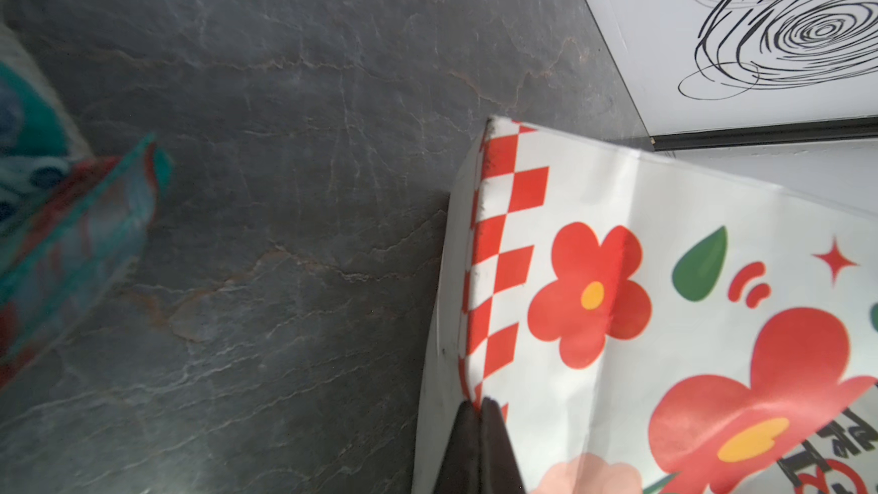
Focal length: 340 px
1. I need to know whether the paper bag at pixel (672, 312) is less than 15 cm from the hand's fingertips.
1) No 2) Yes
2
